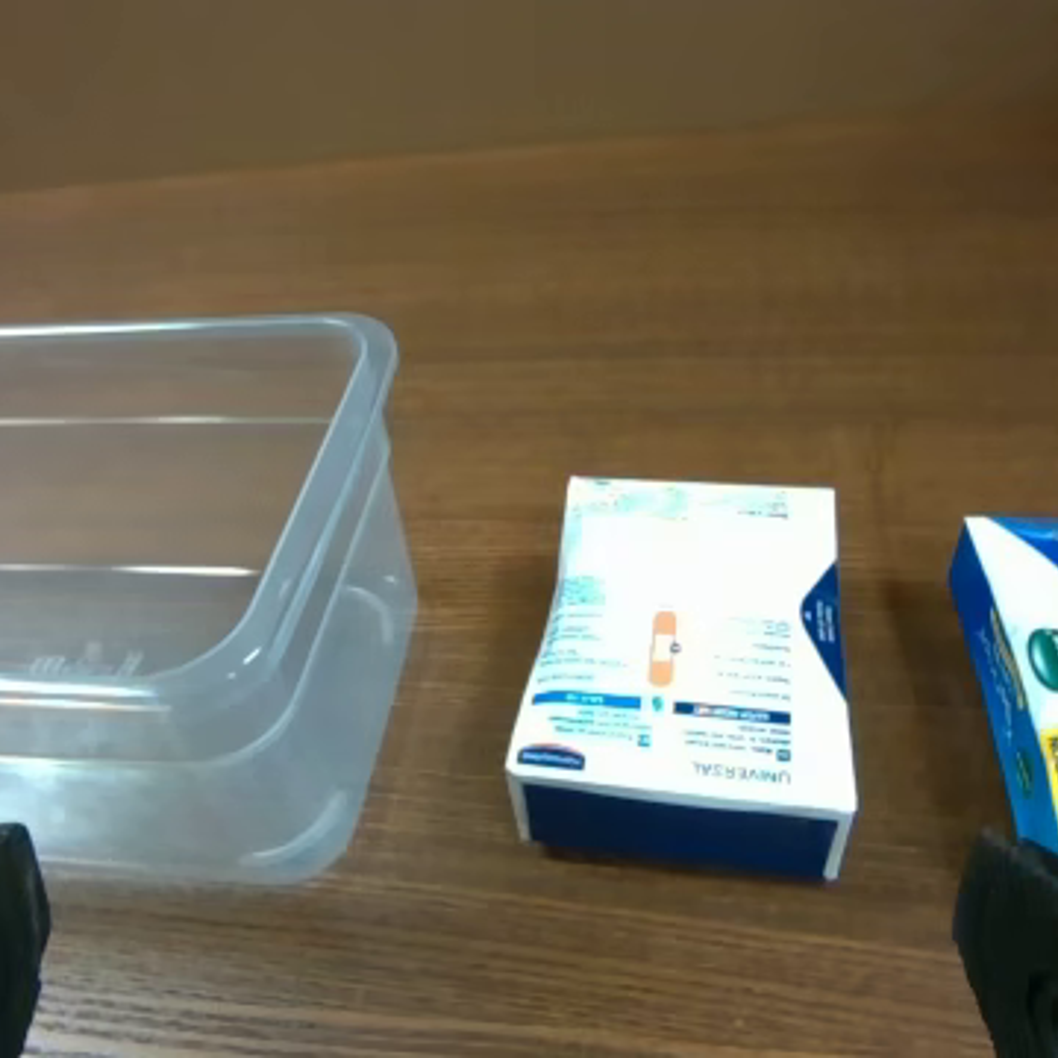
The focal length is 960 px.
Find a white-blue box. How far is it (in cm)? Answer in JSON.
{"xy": [689, 674], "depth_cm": 23.5}
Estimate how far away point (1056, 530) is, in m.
0.27
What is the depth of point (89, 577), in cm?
34.7
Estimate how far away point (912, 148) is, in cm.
52.4
